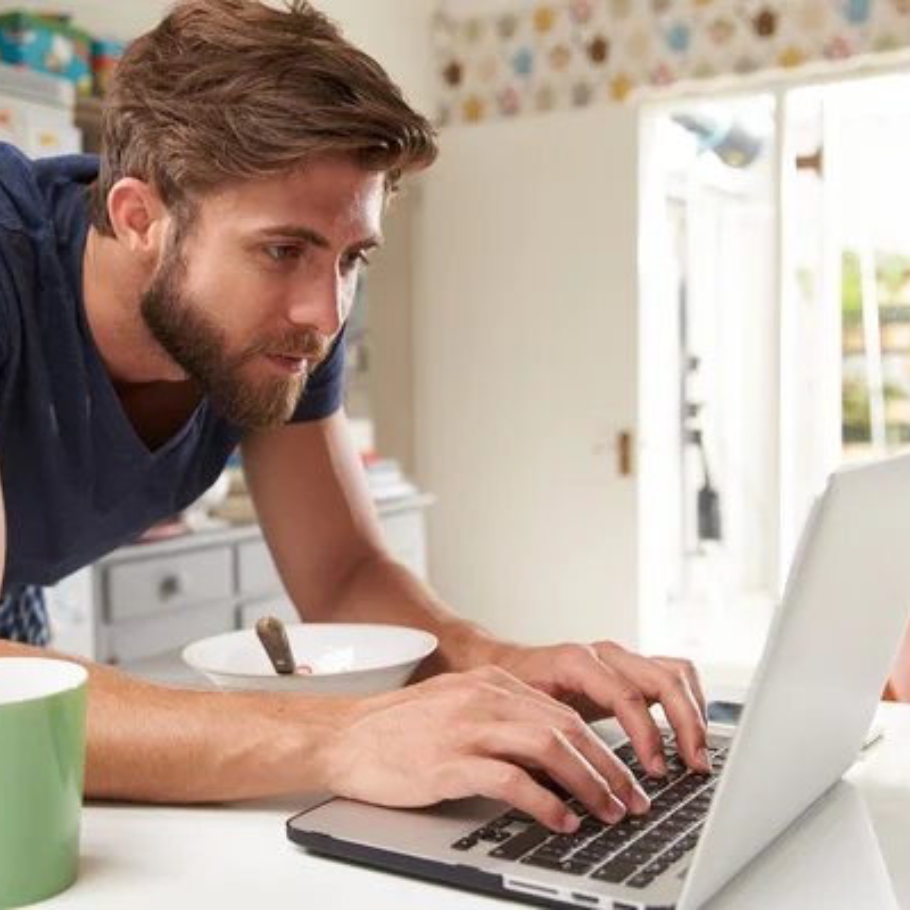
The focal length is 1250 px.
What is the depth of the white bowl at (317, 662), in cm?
102.1
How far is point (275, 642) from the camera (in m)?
0.987
